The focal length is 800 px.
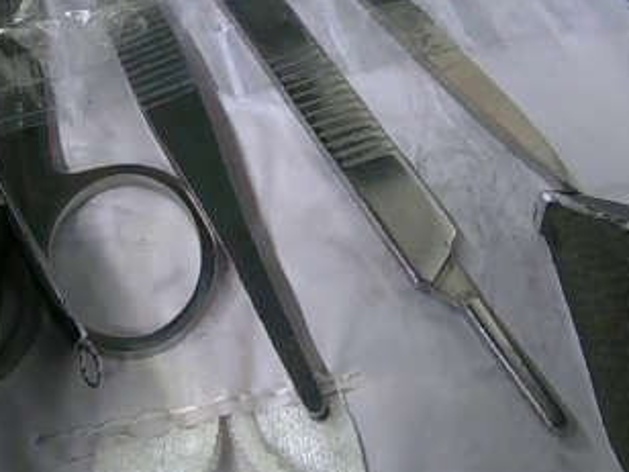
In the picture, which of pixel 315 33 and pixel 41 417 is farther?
pixel 315 33

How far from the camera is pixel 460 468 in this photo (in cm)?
9.4

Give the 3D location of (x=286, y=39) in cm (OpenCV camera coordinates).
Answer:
(-0.5, -3.1, 12.8)

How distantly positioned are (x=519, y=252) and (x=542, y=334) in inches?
0.45

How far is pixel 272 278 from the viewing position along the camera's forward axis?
0.10 meters

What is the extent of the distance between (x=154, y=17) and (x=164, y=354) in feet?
0.19

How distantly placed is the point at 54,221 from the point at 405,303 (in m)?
0.05

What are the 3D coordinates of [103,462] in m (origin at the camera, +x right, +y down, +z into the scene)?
(-0.024, 0.025, 0.090)

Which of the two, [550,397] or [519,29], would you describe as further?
[519,29]

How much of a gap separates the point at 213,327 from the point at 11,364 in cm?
2.5

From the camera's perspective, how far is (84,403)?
9.4 cm

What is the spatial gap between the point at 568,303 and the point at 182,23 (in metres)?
0.07

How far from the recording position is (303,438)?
9.4 cm

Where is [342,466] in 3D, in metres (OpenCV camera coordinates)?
(0.003, 0.025, 0.092)

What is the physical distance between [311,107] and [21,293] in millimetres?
50

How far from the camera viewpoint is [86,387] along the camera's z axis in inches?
3.74

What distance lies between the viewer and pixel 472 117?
0.12 m

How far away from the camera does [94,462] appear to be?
0.295 feet

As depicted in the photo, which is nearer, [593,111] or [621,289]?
[621,289]

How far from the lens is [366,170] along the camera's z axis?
4.50 inches

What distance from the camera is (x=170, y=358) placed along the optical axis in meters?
0.10
